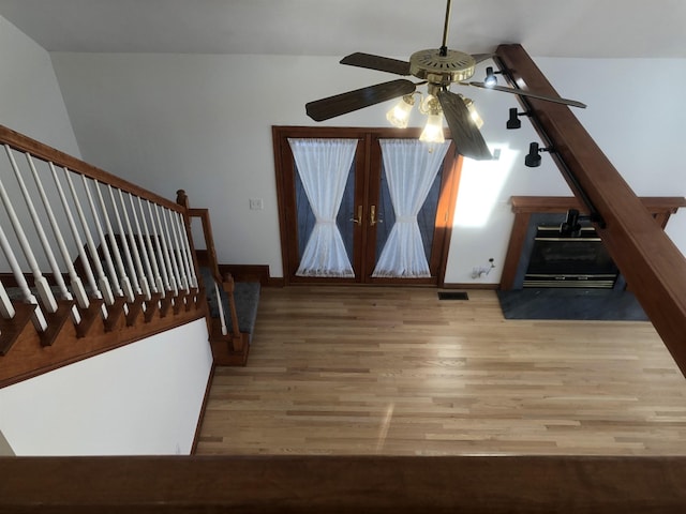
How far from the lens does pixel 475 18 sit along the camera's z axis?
10.3ft

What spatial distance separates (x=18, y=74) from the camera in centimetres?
355

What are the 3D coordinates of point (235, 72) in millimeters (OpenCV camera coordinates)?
(-1005, -1726, 3998)

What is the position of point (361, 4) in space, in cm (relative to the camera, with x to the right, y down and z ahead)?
(13, -179, 304)

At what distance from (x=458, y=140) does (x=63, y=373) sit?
196 centimetres

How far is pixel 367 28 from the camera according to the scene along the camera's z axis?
337 centimetres

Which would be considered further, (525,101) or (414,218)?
(414,218)

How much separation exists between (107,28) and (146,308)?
2392 mm

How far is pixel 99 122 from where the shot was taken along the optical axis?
4273 millimetres

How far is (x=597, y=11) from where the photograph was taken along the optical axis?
3.10 meters

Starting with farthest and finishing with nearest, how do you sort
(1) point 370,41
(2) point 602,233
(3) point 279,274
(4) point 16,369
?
(3) point 279,274
(1) point 370,41
(2) point 602,233
(4) point 16,369

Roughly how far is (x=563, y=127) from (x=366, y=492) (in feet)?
9.10

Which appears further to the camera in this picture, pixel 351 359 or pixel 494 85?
pixel 351 359

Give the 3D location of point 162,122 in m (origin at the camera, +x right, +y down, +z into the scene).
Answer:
(-1.80, -1.34, 4.27)

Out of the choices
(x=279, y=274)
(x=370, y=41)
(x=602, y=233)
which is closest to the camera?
(x=602, y=233)

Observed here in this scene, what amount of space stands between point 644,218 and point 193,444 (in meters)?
3.56

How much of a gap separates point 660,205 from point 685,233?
26.2 inches

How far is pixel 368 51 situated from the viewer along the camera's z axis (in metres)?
3.78

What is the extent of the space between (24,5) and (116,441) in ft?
10.5

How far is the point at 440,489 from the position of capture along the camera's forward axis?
37cm

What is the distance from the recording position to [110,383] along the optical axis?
233cm

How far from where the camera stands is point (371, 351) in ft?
14.9
